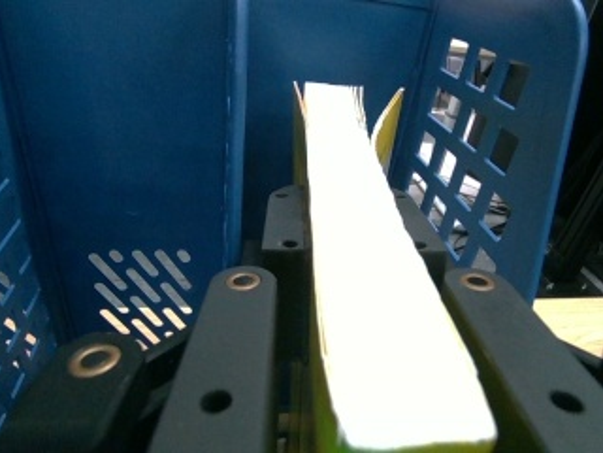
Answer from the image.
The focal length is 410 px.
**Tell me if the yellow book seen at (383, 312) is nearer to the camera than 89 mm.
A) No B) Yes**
B) Yes

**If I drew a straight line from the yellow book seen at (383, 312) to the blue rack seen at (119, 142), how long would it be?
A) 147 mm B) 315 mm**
A) 147 mm

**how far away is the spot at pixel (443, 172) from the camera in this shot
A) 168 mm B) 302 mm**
A) 168 mm

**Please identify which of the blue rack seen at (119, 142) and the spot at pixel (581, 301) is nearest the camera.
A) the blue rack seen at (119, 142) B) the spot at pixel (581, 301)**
A) the blue rack seen at (119, 142)

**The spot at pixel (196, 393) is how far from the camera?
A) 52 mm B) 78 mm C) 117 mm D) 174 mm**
A) 52 mm

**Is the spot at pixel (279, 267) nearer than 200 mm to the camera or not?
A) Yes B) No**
A) Yes

